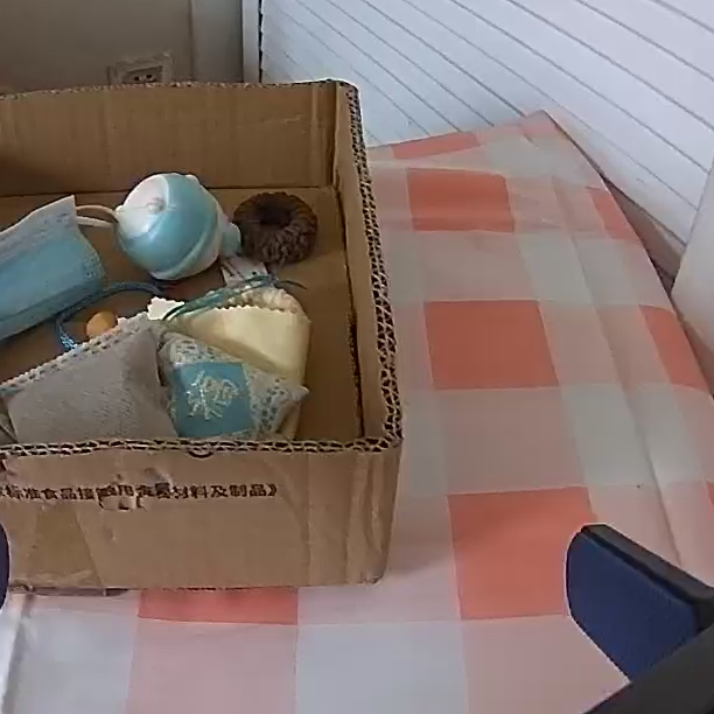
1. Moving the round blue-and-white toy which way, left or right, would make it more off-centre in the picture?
left
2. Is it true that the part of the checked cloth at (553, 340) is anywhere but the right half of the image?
no
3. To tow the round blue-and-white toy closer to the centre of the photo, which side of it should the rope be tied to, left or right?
right
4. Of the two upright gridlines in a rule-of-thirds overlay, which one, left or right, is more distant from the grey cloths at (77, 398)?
right
